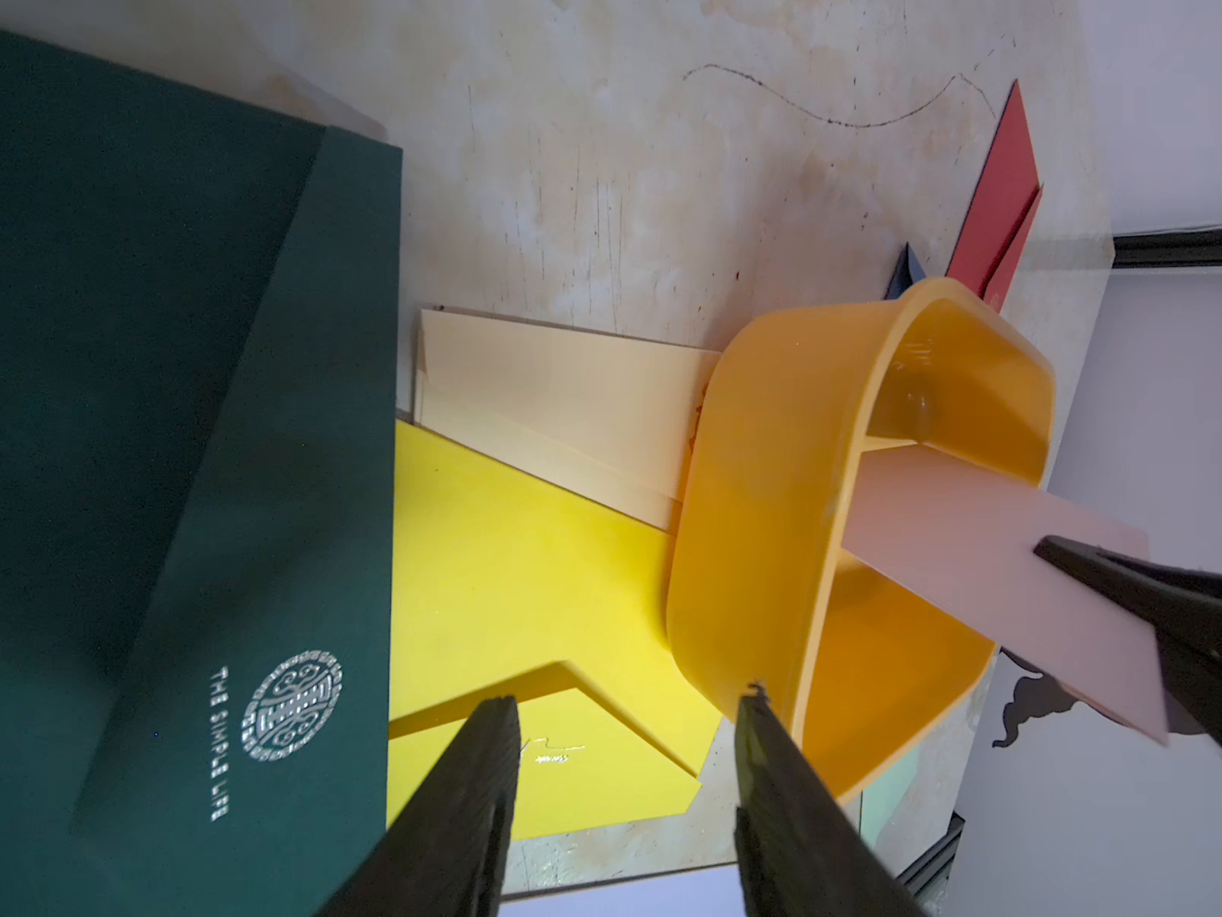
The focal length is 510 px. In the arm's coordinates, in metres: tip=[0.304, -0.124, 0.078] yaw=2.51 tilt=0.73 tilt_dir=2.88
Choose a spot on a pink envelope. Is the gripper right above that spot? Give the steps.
Pink envelope: at (989, 555)
Spot straight below the gripper: (465, 590)
Error right in the image ≈ 0.177 m
Error up in the image ≈ -0.015 m, ignoring height (the point only appears above the landing spot because of the viewpoint)
Image right, in the arm's axes = (cos(yaw), sin(yaw)) = (cos(2.51), sin(2.51)) = (-0.807, 0.590)
Image up, in the arm's axes = (-sin(yaw), cos(yaw)) = (-0.590, -0.807)
Move = error right × image right + error up × image up = 0.177 × (-0.807, 0.590) + (-0.015) × (-0.590, -0.807) = (-0.134, 0.117) m
New position = tip + move = (0.304, -0.124) + (-0.134, 0.117) = (0.170, -0.007) m
Length of the move = √((-0.134)² + 0.117²) = 0.178 m
Lined up (within 0.02 m)? 0.178 ≥ 0.02, so no
